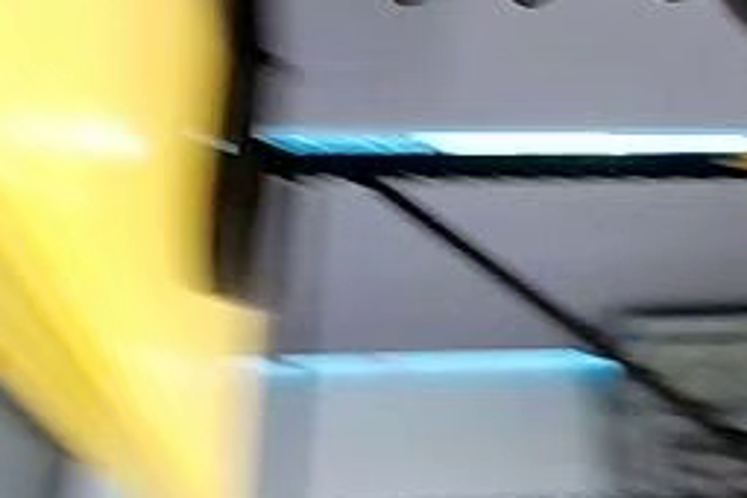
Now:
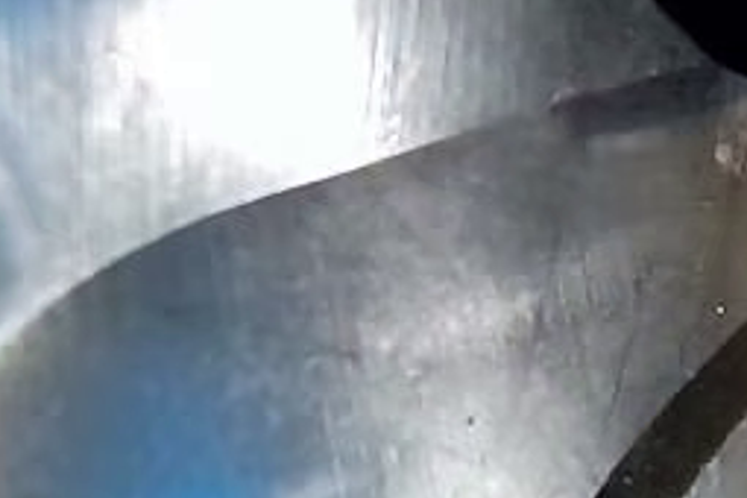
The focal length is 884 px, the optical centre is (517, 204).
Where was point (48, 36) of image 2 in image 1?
out of view
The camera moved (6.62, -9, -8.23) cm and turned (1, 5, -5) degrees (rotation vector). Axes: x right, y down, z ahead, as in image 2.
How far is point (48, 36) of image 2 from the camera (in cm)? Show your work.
In image 1: out of view, so can't triangulate
Estimated depth ≈ 7.4 cm
